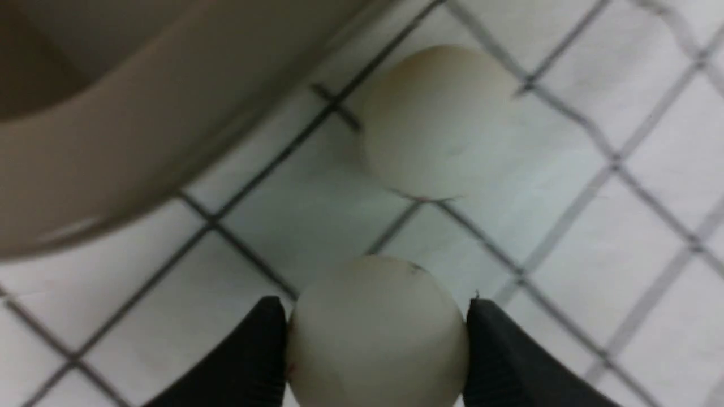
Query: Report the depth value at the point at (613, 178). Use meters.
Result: 0.169
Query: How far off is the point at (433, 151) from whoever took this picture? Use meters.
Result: 0.120
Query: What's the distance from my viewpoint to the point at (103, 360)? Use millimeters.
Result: 139
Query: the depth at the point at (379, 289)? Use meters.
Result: 0.102
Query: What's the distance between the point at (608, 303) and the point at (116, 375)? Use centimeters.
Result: 14.8
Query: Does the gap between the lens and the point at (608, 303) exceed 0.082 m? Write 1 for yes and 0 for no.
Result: 1
